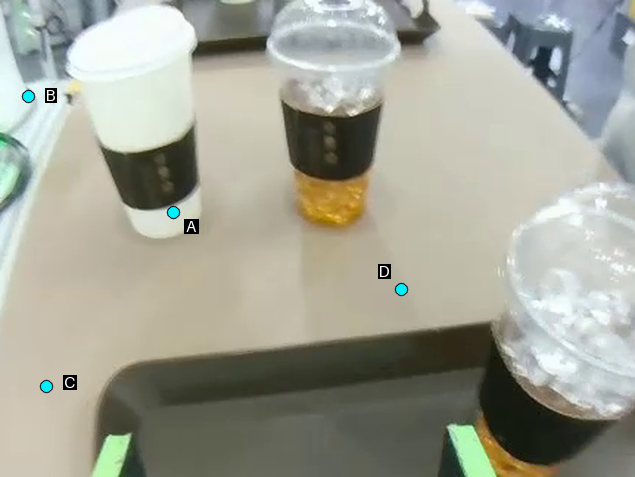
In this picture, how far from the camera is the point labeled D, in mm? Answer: Along the camera's viewing axis, the point labeled D is 391mm out.
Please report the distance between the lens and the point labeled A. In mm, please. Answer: The distance between the lens and the point labeled A is 413mm.
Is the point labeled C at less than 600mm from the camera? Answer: Yep
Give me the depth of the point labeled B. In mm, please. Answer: The photo places the point labeled B at a depth of 869mm.
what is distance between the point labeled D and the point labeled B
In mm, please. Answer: From the point labeled D to the point labeled B it is 824mm.
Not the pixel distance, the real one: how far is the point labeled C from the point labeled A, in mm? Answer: The point labeled C and the point labeled A are 165mm apart.
